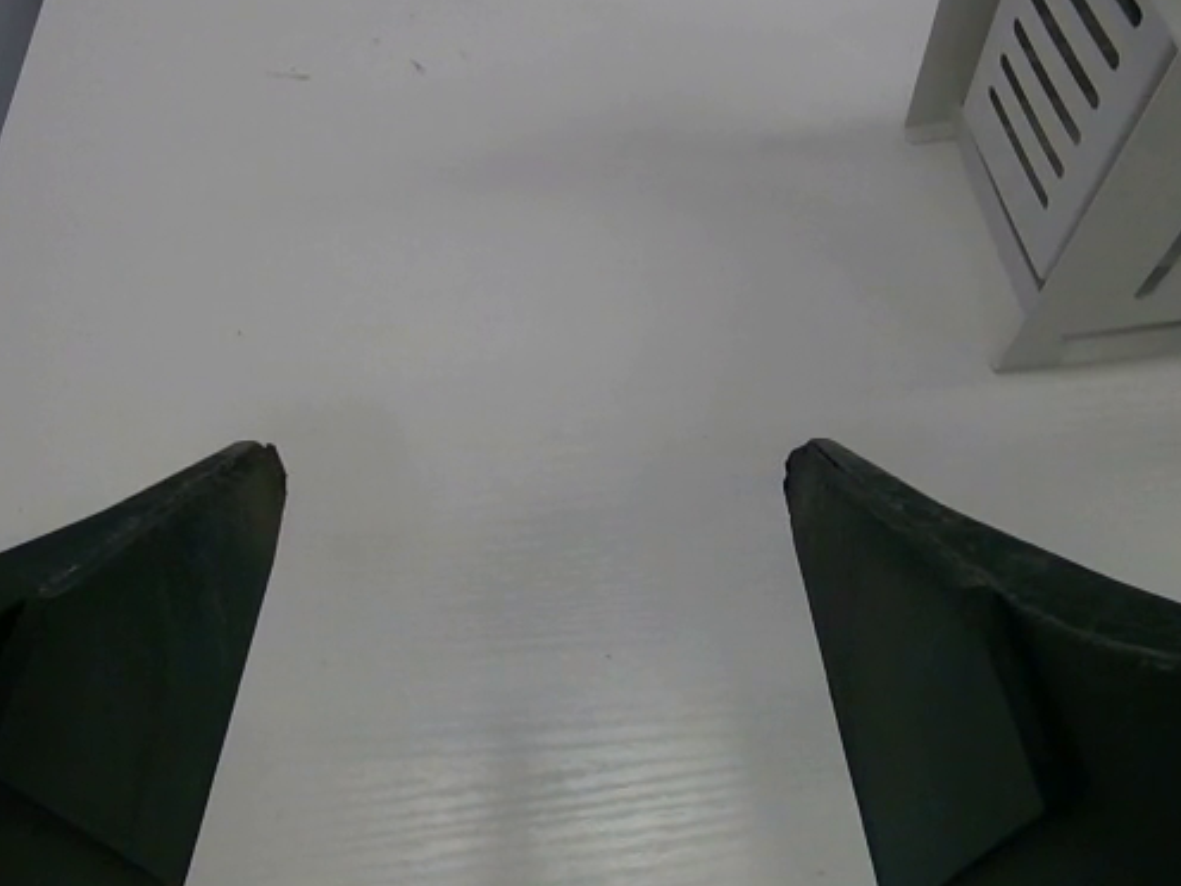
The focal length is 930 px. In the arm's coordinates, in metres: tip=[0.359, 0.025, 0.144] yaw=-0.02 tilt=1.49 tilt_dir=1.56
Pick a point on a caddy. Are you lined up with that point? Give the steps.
Caddy: at (1086, 105)
Where the gripper would land if lowered vertically: (601, 681)
Gap right in the picture ≈ 0.132 m
Gap up in the picture ≈ 0.111 m
Picture right, in the arm's axes = (cos(yaw), sin(yaw)) = (cos(-0.02), sin(-0.02)) = (1.000, -0.020)
Picture up, in the arm's axes = (-sin(yaw), cos(yaw)) = (0.020, 1.000)
Move = gap right × picture right + gap up × picture up = 0.132 × (1.000, -0.020) + 0.111 × (0.020, 1.000) = (0.134, 0.108) m
New position = tip + move = (0.359, 0.025) + (0.134, 0.108) = (0.493, 0.133) m
Distance to move = √(0.134² + 0.108²) = 0.172 m
Lined up (within 0.02 m)? 0.172 ≥ 0.02, so no
